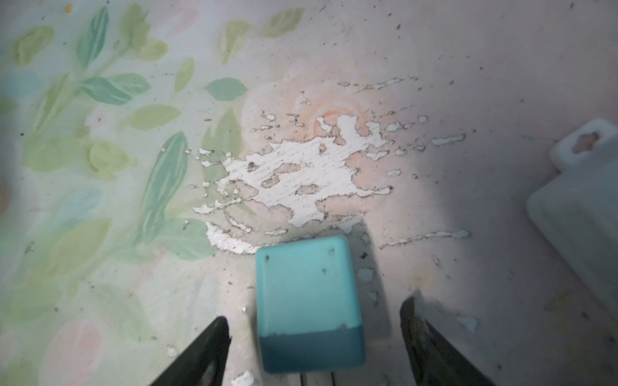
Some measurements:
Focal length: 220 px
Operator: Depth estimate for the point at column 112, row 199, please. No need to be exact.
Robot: 133 mm.
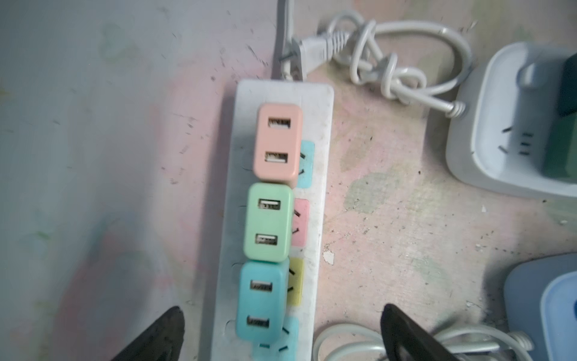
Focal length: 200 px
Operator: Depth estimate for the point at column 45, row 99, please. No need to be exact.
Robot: 198 mm.
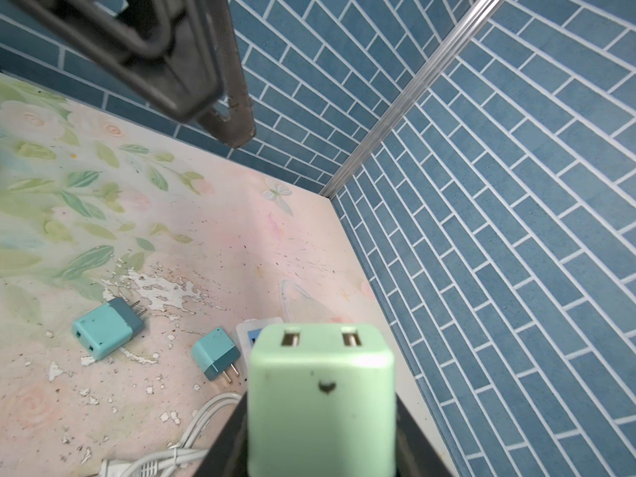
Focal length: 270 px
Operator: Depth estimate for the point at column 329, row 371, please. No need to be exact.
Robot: 67 mm.
